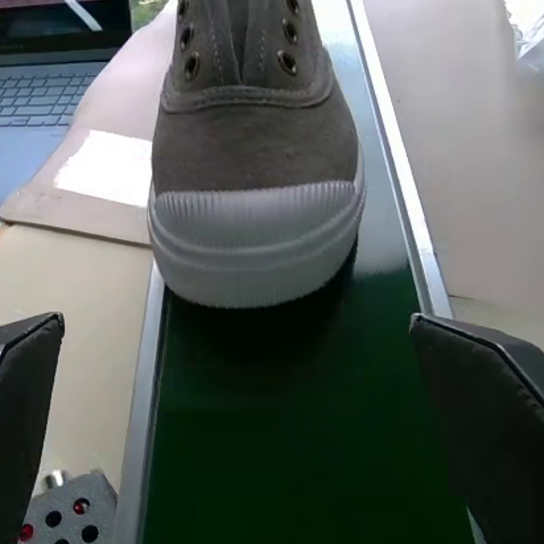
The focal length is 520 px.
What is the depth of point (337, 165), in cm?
15.7
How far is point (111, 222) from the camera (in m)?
0.26
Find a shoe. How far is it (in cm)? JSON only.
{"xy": [255, 205], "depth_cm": 15.2}
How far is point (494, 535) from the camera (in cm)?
7.7
